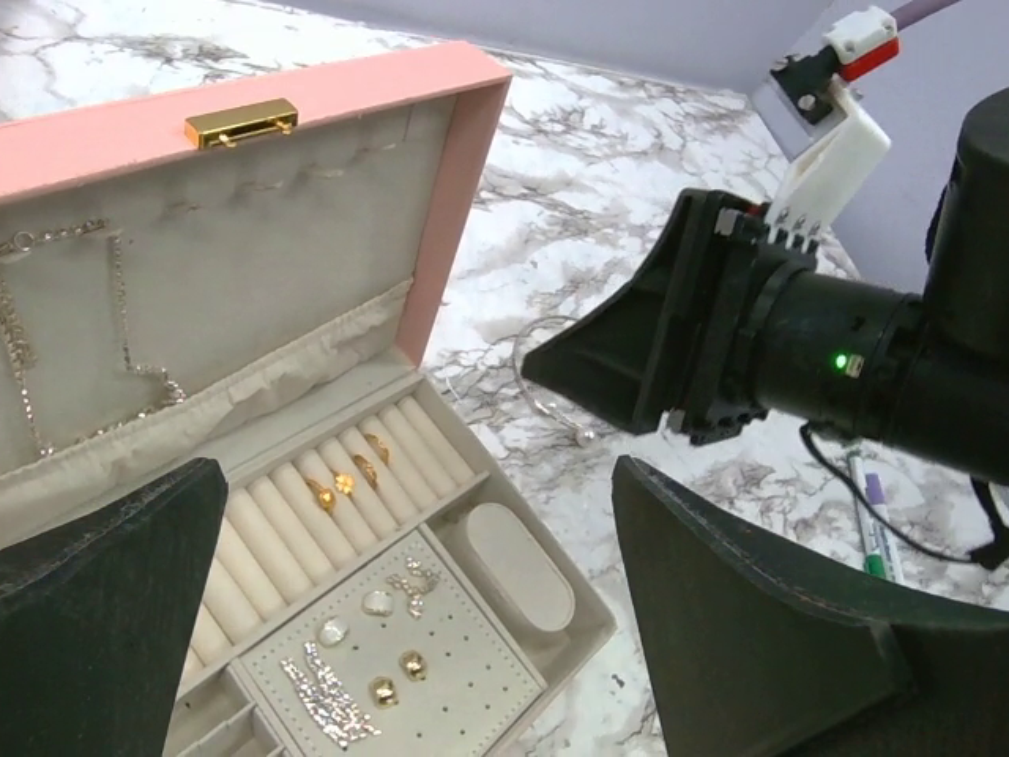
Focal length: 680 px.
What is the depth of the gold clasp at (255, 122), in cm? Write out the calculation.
Real span ≈ 3.2 cm
Edges: (187, 136), (297, 114)
Apparent span = √((297 − 187)² + (136 − 114)²) = 112 px
Depth = focal length × real span ÷ apparent span = 680 × 3.2 ÷ 112 = 19.4 cm
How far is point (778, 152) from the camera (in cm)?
85.6
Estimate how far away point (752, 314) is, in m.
0.253
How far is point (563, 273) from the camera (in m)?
0.586
